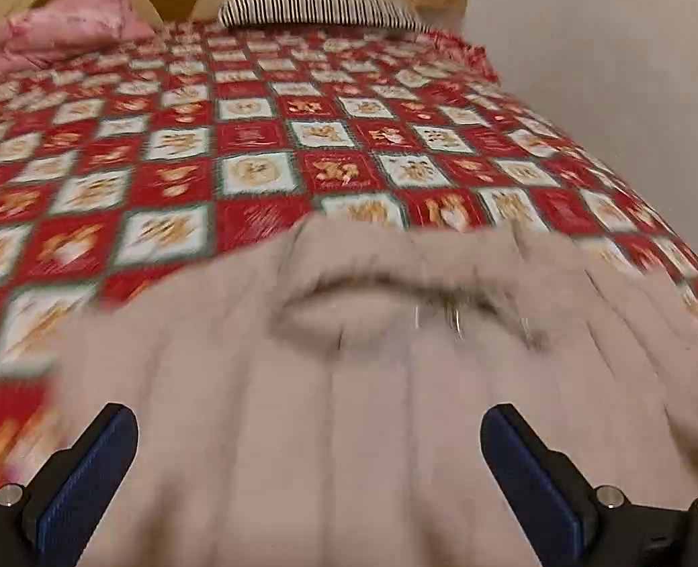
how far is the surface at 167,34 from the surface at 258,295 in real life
around 1.134 metres
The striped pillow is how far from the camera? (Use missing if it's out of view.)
around 1.014 metres
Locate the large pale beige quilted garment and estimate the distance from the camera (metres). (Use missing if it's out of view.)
338,395, 0.217 metres
